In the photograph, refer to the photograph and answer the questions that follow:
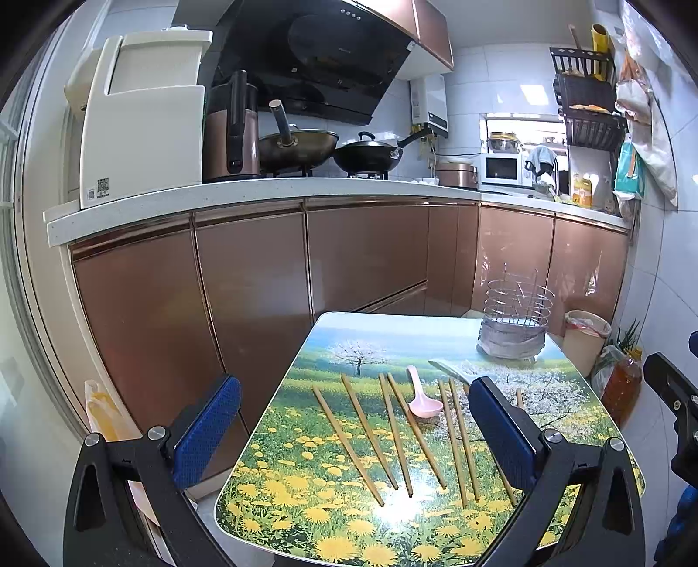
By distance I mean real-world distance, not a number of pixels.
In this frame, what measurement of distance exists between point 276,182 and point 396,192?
41.2cm

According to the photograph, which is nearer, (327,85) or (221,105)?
(221,105)

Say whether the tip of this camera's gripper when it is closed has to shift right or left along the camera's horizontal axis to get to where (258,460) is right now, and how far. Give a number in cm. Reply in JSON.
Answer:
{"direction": "left", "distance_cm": 12.4}

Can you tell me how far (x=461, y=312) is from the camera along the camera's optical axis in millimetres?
1473

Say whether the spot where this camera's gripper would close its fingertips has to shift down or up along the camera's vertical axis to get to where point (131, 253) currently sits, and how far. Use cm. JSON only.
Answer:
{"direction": "up", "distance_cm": 11.1}

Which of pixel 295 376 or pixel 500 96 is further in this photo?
pixel 500 96

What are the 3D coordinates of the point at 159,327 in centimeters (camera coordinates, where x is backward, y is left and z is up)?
(-41.2, 37.3, -5.8)

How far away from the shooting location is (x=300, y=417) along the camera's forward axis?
0.368m

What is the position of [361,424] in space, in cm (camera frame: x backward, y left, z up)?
(-35.7, -1.0, -18.3)

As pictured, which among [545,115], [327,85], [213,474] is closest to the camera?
[213,474]

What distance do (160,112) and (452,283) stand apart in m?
1.312

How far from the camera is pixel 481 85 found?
1.424 meters

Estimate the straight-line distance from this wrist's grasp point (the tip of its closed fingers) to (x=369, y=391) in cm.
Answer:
32.0

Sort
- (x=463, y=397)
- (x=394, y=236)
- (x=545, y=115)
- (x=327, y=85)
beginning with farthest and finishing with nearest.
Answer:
(x=545, y=115)
(x=327, y=85)
(x=394, y=236)
(x=463, y=397)

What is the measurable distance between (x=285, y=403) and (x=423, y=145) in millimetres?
1988

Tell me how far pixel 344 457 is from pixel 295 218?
1.606 ft

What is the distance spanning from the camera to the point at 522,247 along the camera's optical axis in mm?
1235

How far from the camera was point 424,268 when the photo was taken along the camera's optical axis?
40.72 inches

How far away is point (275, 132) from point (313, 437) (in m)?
1.182

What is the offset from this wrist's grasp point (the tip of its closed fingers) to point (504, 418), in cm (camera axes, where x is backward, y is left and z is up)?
(5.2, -5.4, -0.9)

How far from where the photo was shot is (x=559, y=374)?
0.406 m

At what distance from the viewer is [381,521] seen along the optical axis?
0.698 ft

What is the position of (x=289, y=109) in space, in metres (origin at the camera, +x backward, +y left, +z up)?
(-0.962, 0.290, 0.835)

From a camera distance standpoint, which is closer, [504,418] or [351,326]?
[504,418]

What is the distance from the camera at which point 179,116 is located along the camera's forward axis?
33.0 centimetres

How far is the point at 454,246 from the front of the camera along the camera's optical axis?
3.932ft

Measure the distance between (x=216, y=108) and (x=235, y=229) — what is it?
0.965 feet
